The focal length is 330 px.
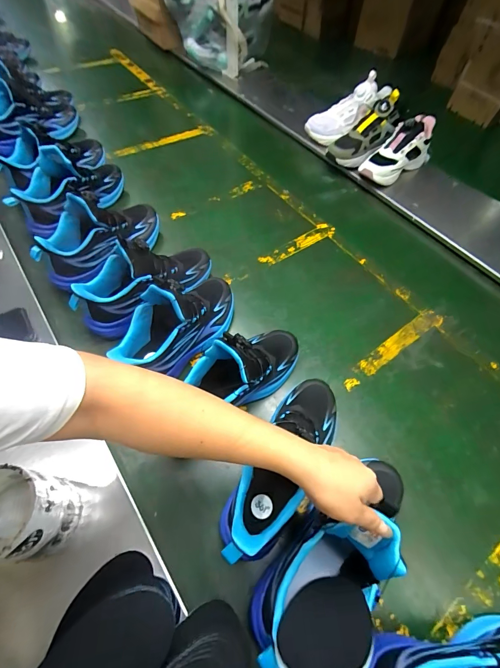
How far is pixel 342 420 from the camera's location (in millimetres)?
520

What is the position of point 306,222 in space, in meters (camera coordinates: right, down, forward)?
(0.138, -0.272, 0.771)

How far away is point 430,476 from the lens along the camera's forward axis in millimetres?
496

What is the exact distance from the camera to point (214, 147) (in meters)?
0.92

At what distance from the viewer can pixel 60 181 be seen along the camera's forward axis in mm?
665

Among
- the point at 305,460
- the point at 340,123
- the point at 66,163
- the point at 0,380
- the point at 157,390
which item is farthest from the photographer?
the point at 340,123

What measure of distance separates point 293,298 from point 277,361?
18.7 cm

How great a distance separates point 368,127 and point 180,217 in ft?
1.84

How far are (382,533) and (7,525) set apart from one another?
38.3 cm

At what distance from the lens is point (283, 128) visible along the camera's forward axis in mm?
933

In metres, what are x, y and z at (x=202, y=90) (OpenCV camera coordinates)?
(-0.175, -0.913, 1.177)

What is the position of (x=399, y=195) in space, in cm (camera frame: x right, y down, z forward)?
(44.5, -41.2, 92.7)

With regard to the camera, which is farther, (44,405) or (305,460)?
(305,460)

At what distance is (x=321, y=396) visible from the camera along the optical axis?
1.611 feet

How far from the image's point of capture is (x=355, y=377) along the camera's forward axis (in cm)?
56.3

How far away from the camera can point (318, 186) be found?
88.1 centimetres

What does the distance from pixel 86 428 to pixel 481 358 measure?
0.65m

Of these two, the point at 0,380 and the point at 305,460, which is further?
the point at 305,460

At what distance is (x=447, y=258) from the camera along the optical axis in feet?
2.39

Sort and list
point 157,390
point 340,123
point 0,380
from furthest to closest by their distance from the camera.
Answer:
point 340,123, point 157,390, point 0,380

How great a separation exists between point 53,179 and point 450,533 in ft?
3.07

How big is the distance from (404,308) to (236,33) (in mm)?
1149
